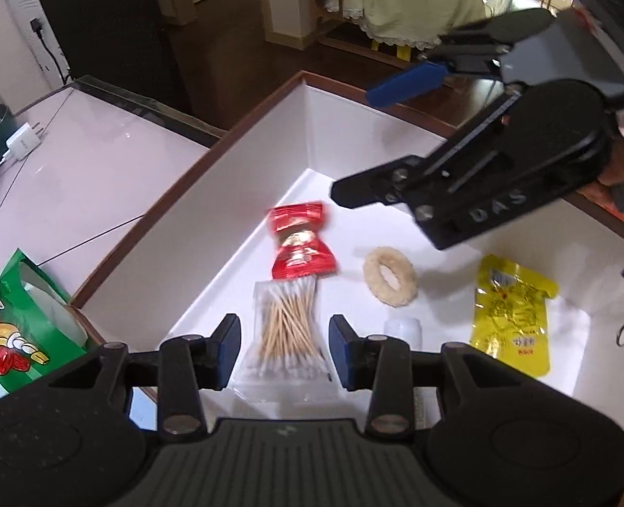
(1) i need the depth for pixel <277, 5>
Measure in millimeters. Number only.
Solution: 1618
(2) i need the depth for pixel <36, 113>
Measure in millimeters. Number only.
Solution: 462
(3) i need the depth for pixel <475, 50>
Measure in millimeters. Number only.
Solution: 159
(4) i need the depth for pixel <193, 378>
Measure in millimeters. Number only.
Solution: 81
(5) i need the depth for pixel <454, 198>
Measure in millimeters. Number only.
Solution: 119
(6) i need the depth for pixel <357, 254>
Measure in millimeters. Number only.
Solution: 311
